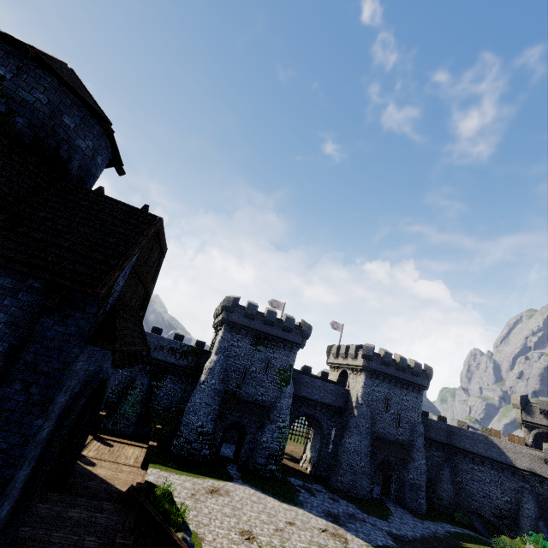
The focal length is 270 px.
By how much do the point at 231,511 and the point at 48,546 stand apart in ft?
52.9

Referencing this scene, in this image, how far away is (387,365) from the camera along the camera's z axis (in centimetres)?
3709

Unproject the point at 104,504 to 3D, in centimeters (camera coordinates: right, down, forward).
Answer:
(-552, 749, 890)

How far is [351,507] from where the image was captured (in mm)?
27578

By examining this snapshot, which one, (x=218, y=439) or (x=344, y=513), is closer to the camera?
(x=344, y=513)

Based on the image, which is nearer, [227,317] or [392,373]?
[227,317]

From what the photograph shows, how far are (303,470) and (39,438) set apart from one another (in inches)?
1514

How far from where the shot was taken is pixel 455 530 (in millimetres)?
29875

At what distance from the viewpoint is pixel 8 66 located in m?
7.76

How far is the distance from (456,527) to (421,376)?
1620cm

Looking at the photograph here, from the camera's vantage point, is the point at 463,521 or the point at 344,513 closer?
the point at 344,513

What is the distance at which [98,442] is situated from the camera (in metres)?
13.8

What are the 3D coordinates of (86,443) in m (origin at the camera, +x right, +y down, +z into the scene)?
(-8.90, 8.09, 13.04)

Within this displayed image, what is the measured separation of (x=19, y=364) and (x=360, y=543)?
2585 centimetres

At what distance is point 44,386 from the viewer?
5.85 meters

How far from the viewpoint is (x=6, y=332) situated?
6.05m

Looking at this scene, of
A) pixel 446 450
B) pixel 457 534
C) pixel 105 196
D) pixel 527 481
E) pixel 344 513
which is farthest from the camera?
pixel 446 450

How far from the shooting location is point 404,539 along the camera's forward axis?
24.0 metres

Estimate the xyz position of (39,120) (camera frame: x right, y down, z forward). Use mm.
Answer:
(-7044, -4623, 8242)

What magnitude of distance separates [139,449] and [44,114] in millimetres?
15396

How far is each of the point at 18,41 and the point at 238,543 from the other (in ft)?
79.5

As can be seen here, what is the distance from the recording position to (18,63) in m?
7.91

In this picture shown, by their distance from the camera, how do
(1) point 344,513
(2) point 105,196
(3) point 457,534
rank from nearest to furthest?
(2) point 105,196 → (1) point 344,513 → (3) point 457,534
